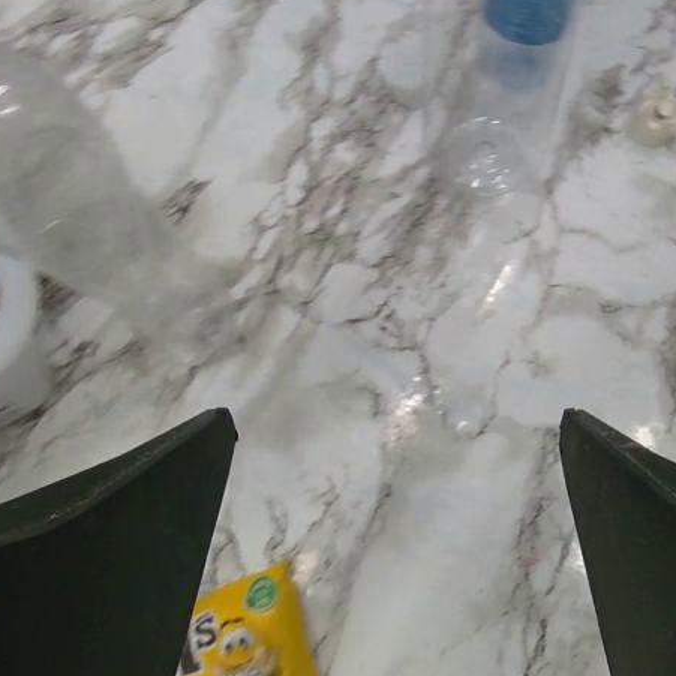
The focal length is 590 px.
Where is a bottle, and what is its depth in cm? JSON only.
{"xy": [33, 177], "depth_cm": 18.1}
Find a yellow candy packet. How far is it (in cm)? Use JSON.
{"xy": [246, 654], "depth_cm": 25.2}
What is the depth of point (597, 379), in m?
0.335
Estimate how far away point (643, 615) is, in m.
0.096
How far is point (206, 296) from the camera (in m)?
0.341
